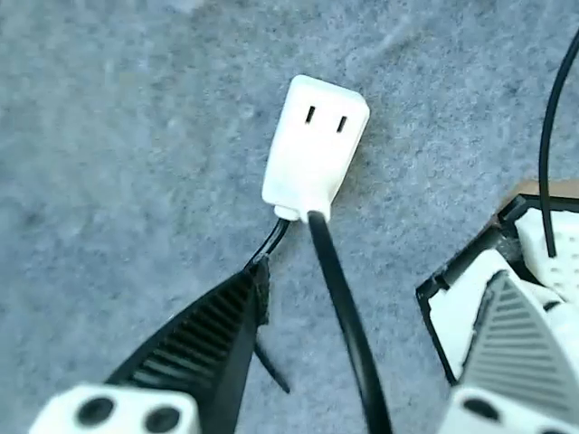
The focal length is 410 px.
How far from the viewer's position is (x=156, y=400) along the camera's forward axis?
74 mm

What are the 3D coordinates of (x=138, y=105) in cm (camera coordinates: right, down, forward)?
(-6.1, -4.6, 16.9)

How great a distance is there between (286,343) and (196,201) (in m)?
0.096

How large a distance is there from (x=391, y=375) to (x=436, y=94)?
0.159 metres

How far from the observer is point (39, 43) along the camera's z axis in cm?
15.9

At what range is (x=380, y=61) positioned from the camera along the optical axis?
0.526ft

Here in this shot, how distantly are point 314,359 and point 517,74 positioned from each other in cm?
17.2

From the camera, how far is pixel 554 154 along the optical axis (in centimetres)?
17.6

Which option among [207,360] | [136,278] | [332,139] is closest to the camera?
[207,360]

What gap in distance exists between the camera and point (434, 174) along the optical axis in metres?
0.181

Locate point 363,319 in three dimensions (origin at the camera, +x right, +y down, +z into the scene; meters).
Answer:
(0.040, 0.055, 0.219)

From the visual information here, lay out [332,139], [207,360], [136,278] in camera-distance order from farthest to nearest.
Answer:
[136,278]
[332,139]
[207,360]

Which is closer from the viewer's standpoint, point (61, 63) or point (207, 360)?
point (207, 360)

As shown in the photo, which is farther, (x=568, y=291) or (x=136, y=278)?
(x=136, y=278)

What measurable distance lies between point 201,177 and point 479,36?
0.125 m

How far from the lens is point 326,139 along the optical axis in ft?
0.515

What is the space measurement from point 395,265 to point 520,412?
13.4 centimetres

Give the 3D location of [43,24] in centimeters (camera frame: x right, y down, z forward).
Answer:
(-9.3, -7.4, 15.6)

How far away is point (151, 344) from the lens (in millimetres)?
92

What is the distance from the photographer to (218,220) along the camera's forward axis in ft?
0.632

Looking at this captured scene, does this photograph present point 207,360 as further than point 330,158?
No

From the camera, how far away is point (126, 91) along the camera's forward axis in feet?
0.547

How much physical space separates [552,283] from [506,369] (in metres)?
0.117
